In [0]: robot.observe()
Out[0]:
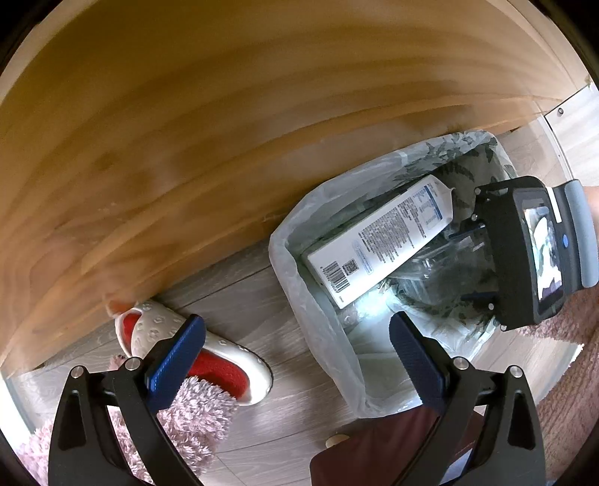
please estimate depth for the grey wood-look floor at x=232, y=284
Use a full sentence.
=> The z-distance from the camera to the grey wood-look floor at x=232, y=284 is 33.9 cm.
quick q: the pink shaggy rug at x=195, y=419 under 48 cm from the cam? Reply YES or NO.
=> YES
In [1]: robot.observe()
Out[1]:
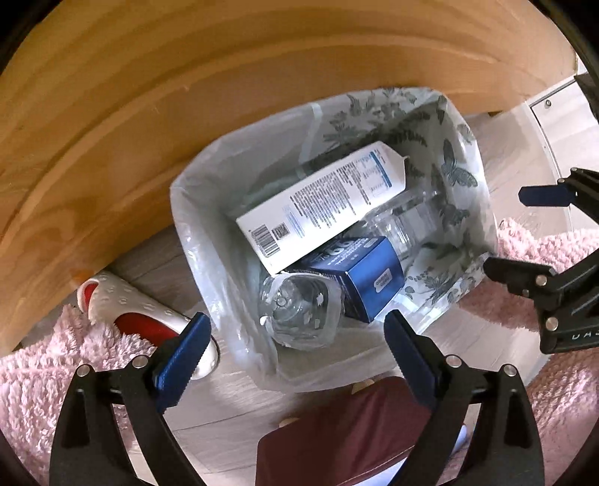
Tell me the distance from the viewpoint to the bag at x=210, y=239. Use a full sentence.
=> The bag at x=210, y=239 lies at roughly 15.6 cm from the camera.
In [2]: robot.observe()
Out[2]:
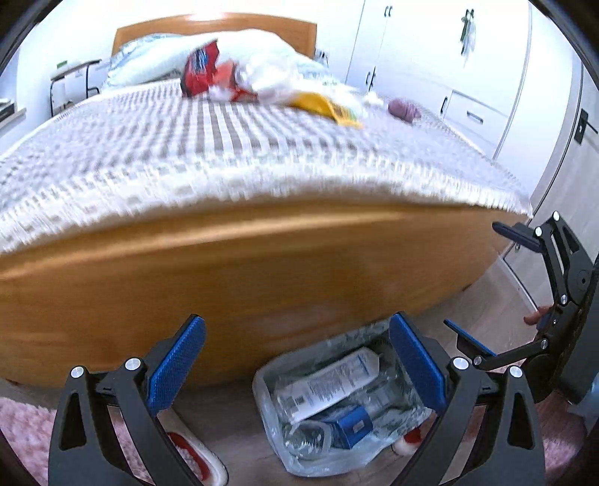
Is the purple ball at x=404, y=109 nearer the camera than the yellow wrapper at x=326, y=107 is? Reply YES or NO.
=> NO
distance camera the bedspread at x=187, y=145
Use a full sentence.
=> The bedspread at x=187, y=145 sits 13.3 cm from the camera.
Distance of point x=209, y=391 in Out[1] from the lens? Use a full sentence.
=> The distance between the lens and point x=209, y=391 in Out[1] is 32.5 cm.
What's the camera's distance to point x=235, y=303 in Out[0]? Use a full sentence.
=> The depth at point x=235, y=303 in Out[0] is 33.7 cm.
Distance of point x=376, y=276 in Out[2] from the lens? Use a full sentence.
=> Point x=376, y=276 in Out[2] sits 23.0 cm from the camera.
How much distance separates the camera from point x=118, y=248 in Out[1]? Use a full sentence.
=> Point x=118, y=248 in Out[1] appears at a camera distance of 23.1 cm.
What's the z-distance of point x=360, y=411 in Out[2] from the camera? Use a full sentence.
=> The distance from the camera to point x=360, y=411 in Out[2] is 29.4 cm.
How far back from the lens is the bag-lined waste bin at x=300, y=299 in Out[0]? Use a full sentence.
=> The bag-lined waste bin at x=300, y=299 in Out[0] sits 14.7 cm from the camera.
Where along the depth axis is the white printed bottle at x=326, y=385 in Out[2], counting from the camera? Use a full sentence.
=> Relative to the camera, the white printed bottle at x=326, y=385 in Out[2] sits at a depth of 36.1 cm.
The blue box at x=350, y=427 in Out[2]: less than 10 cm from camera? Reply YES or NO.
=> NO
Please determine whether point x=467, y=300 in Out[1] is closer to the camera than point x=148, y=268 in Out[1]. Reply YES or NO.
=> YES
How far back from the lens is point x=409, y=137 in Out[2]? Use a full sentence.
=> The camera sees point x=409, y=137 in Out[2] at a depth of 30.8 cm.
